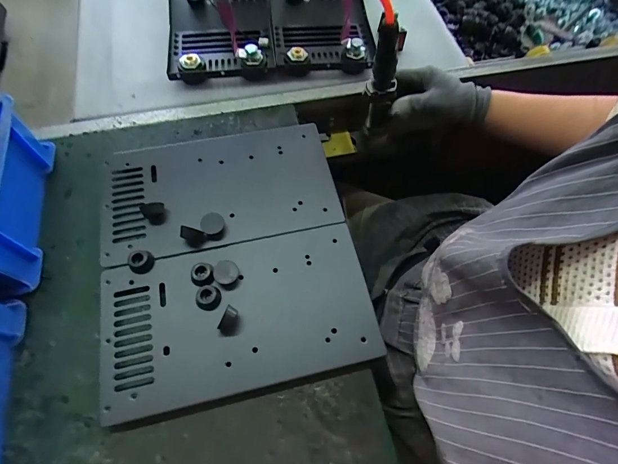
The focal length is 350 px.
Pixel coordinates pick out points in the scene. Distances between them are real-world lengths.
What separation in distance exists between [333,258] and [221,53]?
1.180ft

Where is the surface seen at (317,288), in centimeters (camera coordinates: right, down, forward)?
(0.9, 5.9, 37.4)

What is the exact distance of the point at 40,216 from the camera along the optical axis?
409 mm

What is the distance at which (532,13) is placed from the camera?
2.407ft

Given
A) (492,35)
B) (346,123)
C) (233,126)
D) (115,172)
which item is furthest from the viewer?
(492,35)

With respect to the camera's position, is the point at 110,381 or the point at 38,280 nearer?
the point at 110,381

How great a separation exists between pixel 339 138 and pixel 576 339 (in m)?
0.436

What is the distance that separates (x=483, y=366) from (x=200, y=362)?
245 millimetres

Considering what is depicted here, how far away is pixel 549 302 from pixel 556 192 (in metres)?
0.081

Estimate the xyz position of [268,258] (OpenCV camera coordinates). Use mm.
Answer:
(-44, 29, 382)

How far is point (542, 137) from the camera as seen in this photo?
473 mm

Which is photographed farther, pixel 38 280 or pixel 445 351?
pixel 38 280

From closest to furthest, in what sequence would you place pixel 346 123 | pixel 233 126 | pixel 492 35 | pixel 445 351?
1. pixel 445 351
2. pixel 233 126
3. pixel 346 123
4. pixel 492 35

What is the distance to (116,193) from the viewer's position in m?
0.409

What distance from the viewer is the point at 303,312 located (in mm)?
363

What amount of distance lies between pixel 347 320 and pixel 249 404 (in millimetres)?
123

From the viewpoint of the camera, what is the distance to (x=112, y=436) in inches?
12.51

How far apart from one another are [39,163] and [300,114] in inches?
12.99

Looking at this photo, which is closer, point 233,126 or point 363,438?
point 363,438

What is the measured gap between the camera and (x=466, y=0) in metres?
0.745

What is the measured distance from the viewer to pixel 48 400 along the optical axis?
327 mm

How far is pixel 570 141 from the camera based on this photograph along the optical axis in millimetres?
475

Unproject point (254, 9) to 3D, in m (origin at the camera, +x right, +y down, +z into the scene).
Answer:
(-0.085, -0.347, 0.550)
